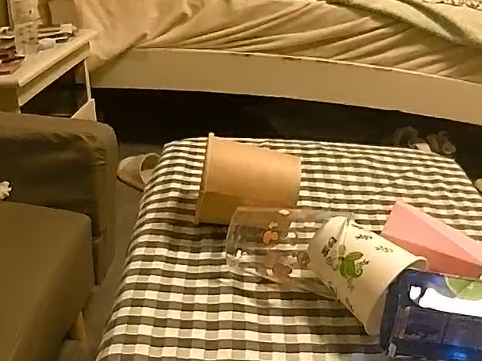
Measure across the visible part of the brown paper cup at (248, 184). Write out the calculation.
Actual size ≈ 8.6 cm
Opposite edges: (202, 177), (298, 193)
Size in pixels = √((298 − 202)² + (193 − 177)²) = 97 px
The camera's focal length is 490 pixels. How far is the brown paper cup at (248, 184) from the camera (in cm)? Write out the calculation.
Depth = focal length × actual size / size in pixels = 490 × 8.6 / 97 = 43.4 cm
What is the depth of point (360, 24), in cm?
130.1
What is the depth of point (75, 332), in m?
0.98
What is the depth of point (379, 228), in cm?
47.7
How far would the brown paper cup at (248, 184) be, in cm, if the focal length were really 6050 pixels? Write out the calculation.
Depth = focal length × actual size / size in pixels = 6050 × 8.6 / 97 = 536.4 cm
